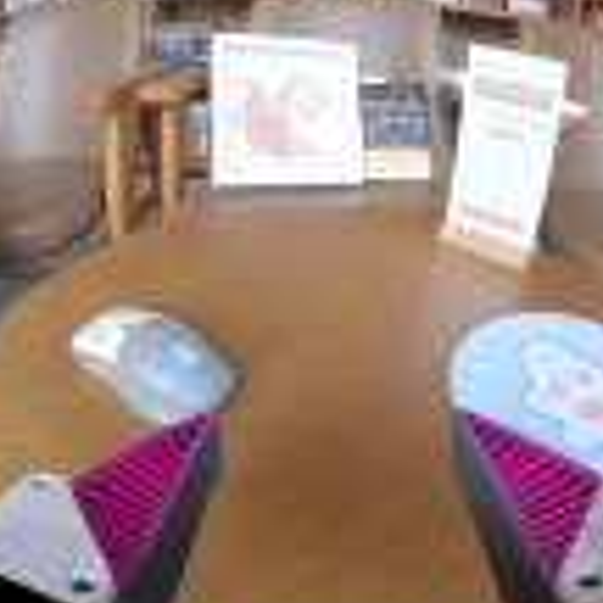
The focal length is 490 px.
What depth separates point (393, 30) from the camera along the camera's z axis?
3.094ft

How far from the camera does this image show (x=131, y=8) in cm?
95.3

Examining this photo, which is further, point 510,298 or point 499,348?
point 510,298

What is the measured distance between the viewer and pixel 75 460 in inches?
10.35

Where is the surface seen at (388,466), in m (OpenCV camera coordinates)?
(0.049, 0.099, 0.277)

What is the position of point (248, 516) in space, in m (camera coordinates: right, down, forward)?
(-0.030, 0.117, 0.246)

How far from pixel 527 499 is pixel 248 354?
0.900 feet

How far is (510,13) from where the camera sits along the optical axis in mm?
1580

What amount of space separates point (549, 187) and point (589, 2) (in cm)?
343.8

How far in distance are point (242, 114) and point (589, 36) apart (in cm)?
87.6

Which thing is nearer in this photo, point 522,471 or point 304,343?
point 522,471

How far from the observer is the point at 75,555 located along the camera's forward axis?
7.9 centimetres

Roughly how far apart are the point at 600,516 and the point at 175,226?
506 mm

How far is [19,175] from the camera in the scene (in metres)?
0.916

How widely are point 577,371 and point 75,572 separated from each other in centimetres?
36.7

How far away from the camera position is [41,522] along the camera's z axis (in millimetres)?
87

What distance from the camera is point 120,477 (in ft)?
0.377

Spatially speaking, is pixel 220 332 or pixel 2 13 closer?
pixel 220 332

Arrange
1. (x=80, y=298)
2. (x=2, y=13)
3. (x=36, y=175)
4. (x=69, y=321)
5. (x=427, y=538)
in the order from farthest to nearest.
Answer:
(x=2, y=13)
(x=36, y=175)
(x=80, y=298)
(x=69, y=321)
(x=427, y=538)

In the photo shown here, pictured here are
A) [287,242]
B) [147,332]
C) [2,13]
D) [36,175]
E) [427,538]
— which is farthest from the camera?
[2,13]

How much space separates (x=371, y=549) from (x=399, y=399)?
0.388 feet

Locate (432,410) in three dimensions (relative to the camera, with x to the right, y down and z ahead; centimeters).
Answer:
(8.6, 7.5, 31.5)

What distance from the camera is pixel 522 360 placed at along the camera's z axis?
1.157ft
